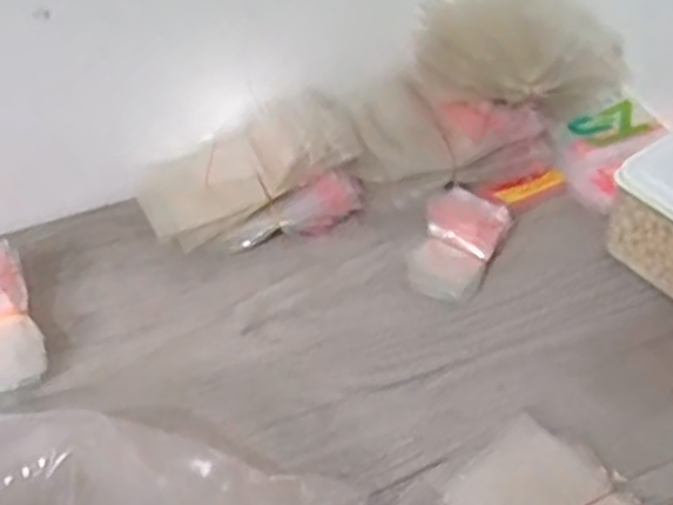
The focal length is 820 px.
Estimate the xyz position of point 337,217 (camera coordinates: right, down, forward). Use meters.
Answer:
(0.001, -0.032, 0.763)

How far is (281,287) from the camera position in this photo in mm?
727

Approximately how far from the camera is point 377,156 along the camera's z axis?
76.4 cm

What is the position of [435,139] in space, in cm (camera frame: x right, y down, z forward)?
(9.2, -10.6, 77.6)

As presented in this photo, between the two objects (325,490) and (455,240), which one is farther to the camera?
(455,240)

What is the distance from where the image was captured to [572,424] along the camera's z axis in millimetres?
618

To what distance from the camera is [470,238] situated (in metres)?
0.714

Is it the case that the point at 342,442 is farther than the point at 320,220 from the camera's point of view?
No

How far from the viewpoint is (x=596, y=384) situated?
2.139 feet

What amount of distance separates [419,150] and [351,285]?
0.144 m

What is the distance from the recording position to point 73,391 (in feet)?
2.125

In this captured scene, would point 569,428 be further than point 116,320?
No

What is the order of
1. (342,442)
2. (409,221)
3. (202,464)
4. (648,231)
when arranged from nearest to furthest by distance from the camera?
(202,464) < (342,442) < (648,231) < (409,221)

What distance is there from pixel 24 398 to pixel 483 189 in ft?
1.535

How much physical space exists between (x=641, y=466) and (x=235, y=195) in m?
0.411

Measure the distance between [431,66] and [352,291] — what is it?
0.237 m

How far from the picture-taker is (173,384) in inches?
26.04

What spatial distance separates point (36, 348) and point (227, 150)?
27.1 centimetres

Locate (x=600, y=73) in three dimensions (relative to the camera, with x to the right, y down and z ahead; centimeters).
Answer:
(26.1, -17.7, 82.6)

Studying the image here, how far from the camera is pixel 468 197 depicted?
724 millimetres

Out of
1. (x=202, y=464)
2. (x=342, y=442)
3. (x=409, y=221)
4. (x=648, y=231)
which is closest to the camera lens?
(x=202, y=464)

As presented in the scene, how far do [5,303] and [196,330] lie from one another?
15.7 cm

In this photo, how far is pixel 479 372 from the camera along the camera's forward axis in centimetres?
66.4
